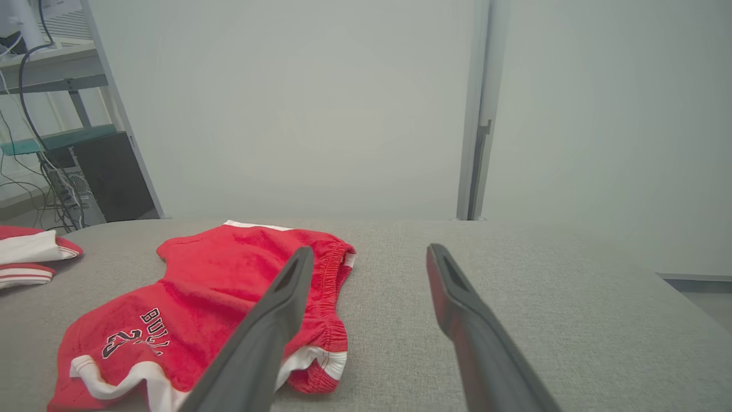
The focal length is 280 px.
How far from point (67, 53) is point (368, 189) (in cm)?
93.7

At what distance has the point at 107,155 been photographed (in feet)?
4.163

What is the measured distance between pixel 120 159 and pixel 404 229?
61.94 inches

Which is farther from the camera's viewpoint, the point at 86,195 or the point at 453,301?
the point at 86,195

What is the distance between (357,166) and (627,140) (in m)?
0.663

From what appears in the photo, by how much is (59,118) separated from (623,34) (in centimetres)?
254.0

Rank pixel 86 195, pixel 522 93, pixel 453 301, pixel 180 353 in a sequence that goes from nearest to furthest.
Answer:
pixel 453 301 < pixel 180 353 < pixel 522 93 < pixel 86 195

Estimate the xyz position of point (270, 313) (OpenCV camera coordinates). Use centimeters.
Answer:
(-2.5, 2.3, 7.5)

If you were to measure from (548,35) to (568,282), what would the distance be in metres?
0.570

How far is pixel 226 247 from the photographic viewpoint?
16.42 inches

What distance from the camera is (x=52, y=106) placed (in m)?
1.529

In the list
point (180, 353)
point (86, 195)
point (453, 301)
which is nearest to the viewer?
point (453, 301)

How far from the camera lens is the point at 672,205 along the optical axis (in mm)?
697

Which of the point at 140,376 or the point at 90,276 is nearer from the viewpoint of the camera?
the point at 140,376

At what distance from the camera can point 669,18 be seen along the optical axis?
528 millimetres

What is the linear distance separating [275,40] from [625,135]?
85.9 cm

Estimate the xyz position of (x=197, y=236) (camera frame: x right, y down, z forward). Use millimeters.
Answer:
(-278, 12, 460)

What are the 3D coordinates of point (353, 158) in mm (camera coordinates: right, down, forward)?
(-35, -191, 765)

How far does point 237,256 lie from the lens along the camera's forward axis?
15.20 inches

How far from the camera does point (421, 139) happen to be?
0.724 metres

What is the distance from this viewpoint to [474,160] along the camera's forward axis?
742 millimetres

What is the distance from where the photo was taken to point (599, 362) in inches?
9.21

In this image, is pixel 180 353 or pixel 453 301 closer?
pixel 453 301
